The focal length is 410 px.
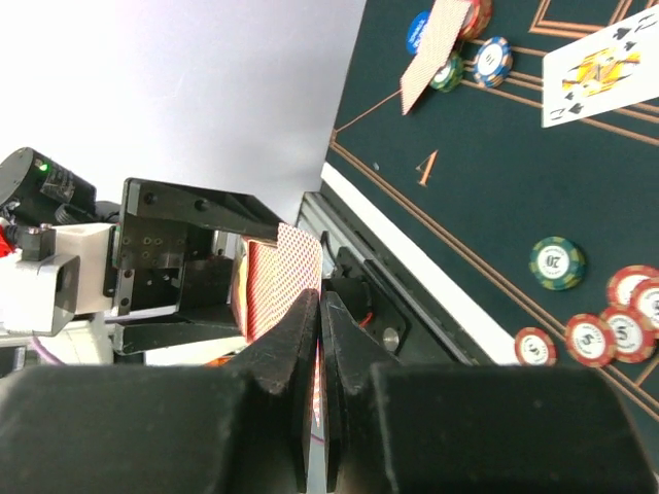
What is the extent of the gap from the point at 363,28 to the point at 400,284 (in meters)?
0.40

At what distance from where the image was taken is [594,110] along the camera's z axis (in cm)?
30.9

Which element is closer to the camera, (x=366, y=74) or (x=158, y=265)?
(x=158, y=265)

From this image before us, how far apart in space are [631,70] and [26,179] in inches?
17.19

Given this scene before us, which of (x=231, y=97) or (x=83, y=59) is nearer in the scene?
(x=83, y=59)

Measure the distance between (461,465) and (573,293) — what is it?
347 millimetres

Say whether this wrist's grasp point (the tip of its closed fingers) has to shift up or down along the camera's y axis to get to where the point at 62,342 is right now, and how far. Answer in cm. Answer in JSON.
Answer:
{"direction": "down", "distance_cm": 8.4}

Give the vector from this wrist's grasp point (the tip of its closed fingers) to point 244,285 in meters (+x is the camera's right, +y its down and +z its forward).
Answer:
(-0.049, 0.006, 0.105)

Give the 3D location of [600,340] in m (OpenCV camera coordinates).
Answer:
(0.200, 0.069, 0.293)

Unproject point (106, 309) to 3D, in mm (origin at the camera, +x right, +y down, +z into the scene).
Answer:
(-152, 44, 278)

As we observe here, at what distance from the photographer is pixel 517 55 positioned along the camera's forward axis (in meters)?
0.37

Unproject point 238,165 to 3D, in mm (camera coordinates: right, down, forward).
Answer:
(-160, -145, 730)

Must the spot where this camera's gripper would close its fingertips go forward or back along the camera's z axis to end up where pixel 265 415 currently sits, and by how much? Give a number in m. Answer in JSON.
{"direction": "back", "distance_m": 0.103}

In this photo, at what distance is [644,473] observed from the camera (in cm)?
2.9

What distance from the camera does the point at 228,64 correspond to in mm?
637

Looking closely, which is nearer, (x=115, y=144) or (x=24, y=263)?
(x=24, y=263)

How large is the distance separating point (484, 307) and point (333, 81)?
19.31 inches

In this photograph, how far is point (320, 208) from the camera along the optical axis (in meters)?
0.74

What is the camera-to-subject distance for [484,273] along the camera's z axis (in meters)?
0.40

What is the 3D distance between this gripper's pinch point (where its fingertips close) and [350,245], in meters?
0.49

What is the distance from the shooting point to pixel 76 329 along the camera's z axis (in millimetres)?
418

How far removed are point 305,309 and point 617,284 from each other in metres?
0.27

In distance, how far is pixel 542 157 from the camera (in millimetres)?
348

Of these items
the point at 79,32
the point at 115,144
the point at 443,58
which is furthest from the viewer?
the point at 115,144

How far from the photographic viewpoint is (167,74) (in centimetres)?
61.4

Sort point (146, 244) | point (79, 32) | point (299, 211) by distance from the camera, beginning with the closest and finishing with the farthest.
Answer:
point (146, 244)
point (79, 32)
point (299, 211)

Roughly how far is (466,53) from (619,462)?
0.47 metres
